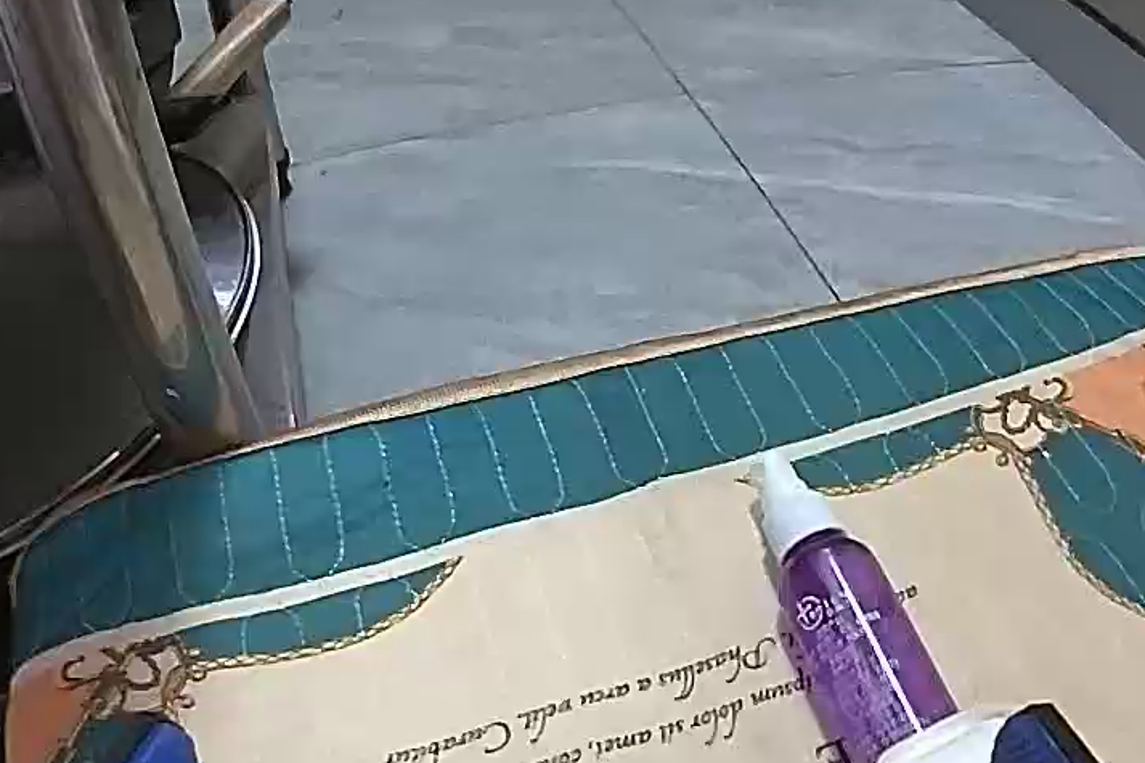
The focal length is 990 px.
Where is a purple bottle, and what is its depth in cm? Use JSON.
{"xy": [859, 657], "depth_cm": 25.8}
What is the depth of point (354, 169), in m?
0.889
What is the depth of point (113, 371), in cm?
37.8
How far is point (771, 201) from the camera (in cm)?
83.1
